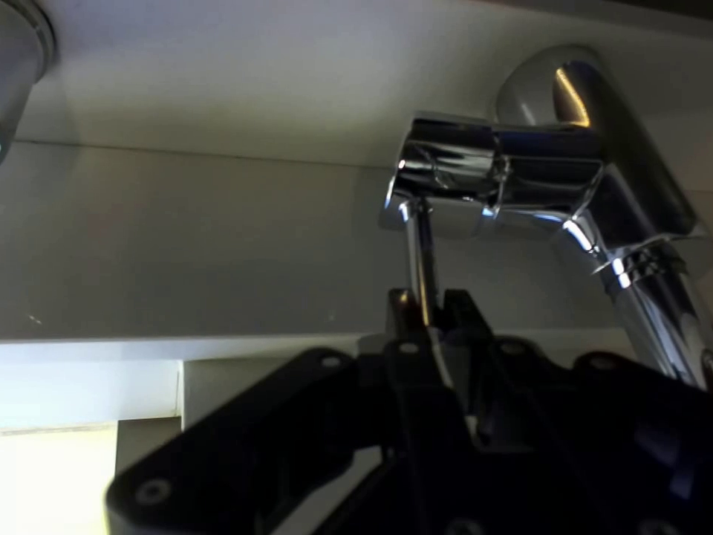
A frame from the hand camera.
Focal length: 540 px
Based on this photo, what's the distance between the thin chrome faucet lever at (x=420, y=249) and pixel (x=140, y=376)?

around 135 millimetres

Based on this photo, what's the distance between pixel (x=412, y=299) and pixel (x=97, y=180)?

around 161 millimetres

Based on this photo, what's the distance between pixel (x=310, y=307) and pixel (x=357, y=299)?

around 23 millimetres

Based on this photo, what's the distance between pixel (x=537, y=151) and pixel (x=57, y=365)?

around 206 millimetres

does pixel (x=97, y=180) exceed 200 millimetres in distance from the camera

yes

